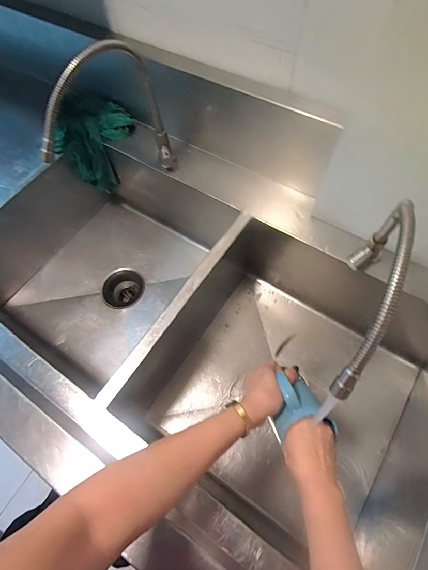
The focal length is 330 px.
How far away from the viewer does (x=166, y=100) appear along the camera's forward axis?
2.344ft

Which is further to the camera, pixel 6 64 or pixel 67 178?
pixel 6 64

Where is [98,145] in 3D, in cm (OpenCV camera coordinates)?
(-27.4, -33.4, 78.9)

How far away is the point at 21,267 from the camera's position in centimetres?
82.2

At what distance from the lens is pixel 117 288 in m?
0.888

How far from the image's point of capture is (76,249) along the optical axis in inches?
34.75

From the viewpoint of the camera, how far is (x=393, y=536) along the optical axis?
0.547 metres

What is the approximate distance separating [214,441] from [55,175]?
0.694 m

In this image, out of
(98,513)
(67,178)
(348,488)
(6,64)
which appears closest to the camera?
(98,513)

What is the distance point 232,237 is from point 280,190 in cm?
14.7

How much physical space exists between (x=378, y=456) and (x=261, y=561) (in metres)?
0.354

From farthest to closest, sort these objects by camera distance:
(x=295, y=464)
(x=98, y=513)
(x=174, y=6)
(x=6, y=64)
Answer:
(x=6, y=64) → (x=174, y=6) → (x=295, y=464) → (x=98, y=513)

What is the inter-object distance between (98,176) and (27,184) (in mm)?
170

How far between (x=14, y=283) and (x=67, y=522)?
0.710m

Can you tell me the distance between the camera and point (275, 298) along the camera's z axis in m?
0.824

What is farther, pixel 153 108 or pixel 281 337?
pixel 281 337

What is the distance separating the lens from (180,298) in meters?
0.585

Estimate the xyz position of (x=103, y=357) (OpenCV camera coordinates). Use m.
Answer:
(-0.265, 0.173, 0.791)

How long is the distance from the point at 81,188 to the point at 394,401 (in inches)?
34.50

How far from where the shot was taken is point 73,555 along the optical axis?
24.7 centimetres

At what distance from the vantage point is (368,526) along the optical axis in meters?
0.581

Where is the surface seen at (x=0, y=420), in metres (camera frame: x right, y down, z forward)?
(-0.319, 0.202, 0.494)

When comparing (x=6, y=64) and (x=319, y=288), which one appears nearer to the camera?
(x=319, y=288)
